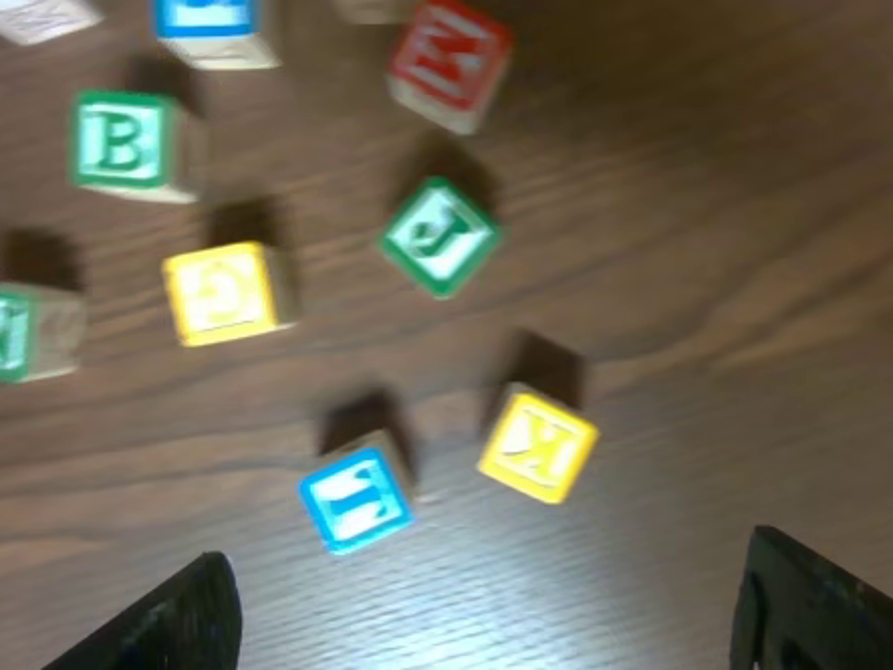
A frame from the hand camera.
The approach-axis offset between the TCP and the yellow cube at (545,436) is 5 inches.
The side-to-side move that centers the gripper on the yellow cube at (545,436) is 1 inch to the right.
Measured sideways from the fingers, the position of the block at (11,336) is 6 inches to the left.
In this image, the blue-faced cube at (351,493) sits on the gripper's left.
